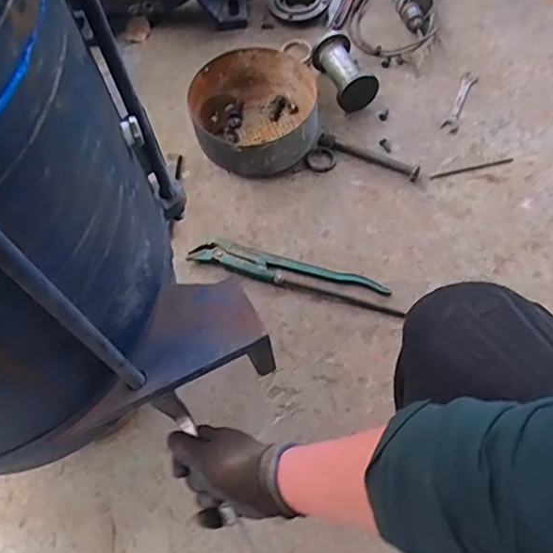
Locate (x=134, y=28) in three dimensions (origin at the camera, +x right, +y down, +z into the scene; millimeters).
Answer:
(-341, -595, 1346)

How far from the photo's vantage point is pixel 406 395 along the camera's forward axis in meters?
0.552

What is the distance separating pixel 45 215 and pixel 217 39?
1.067m

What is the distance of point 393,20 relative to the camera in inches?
49.30

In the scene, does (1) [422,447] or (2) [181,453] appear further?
(2) [181,453]

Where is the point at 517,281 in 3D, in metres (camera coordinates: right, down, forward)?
(0.429, 0.008, 0.967)

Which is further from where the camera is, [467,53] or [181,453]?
[467,53]

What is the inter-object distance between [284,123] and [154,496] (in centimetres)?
76.6

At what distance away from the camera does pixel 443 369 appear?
50.6 cm

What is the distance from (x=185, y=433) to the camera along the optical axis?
606mm

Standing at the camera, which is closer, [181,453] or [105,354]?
[105,354]

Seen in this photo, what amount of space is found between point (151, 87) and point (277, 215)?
18.86 inches

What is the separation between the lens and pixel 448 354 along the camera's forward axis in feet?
1.638

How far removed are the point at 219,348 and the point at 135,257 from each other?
124 millimetres

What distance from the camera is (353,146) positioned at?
1.163 m

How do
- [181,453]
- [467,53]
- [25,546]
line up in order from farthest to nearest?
[467,53] → [25,546] → [181,453]

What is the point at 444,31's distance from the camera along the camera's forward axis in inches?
48.53

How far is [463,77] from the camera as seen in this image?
46.05 inches

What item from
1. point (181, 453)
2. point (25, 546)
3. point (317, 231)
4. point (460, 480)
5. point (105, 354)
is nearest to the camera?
point (460, 480)

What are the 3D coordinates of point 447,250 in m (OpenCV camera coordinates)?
(0.311, -0.048, 0.990)

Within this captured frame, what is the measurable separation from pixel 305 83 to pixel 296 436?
704 mm

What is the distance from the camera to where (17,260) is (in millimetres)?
331

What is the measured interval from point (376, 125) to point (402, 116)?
0.057 meters
